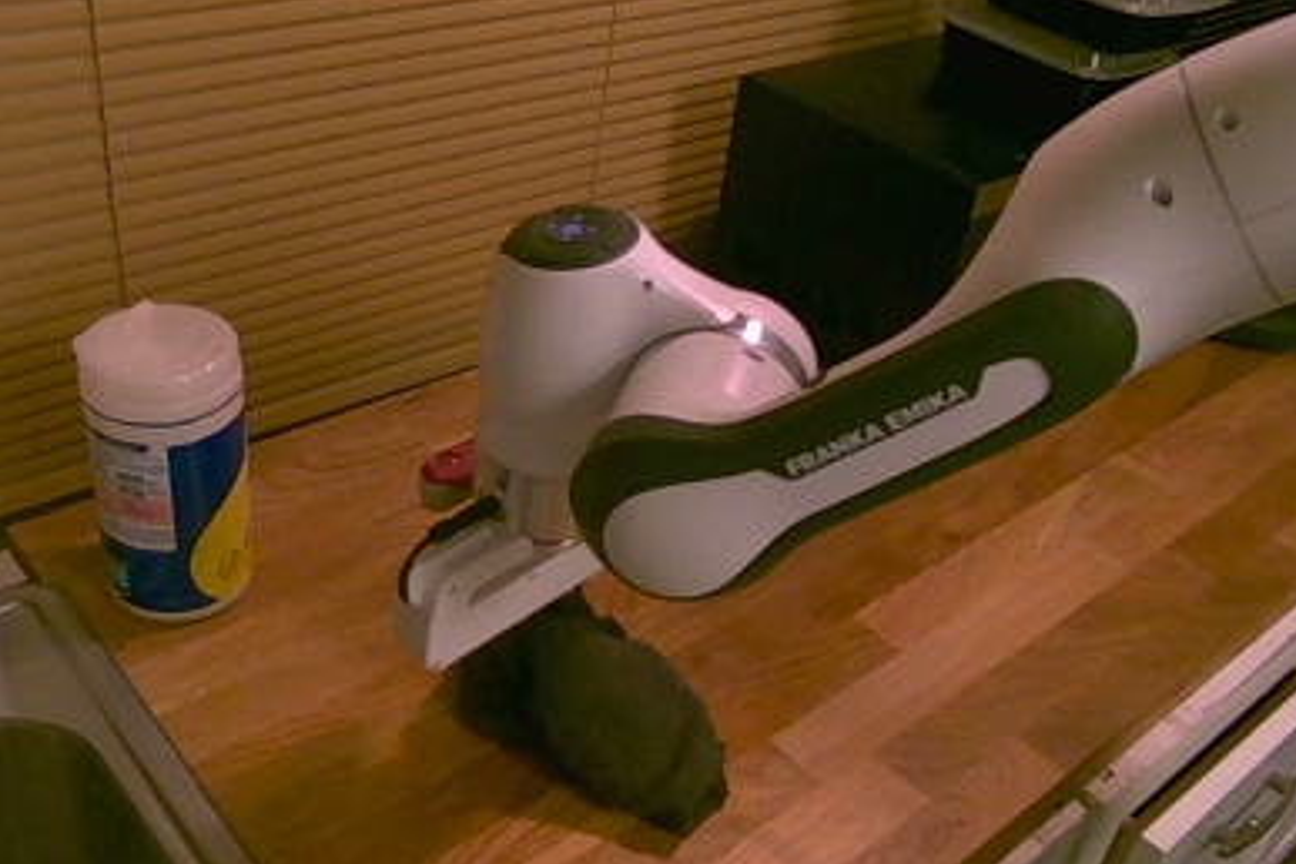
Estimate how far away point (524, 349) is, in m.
0.675
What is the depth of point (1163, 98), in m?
0.533
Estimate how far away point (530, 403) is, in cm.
69.1
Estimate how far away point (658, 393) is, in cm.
63.3
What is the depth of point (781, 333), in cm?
67.6
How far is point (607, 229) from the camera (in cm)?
67.2
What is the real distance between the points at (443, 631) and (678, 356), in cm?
21.5
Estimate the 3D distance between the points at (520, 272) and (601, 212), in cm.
5.9
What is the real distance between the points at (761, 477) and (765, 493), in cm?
0.8
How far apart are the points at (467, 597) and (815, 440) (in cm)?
25.7
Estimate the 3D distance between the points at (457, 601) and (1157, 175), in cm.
41.1
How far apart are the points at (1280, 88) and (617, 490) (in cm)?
30.6
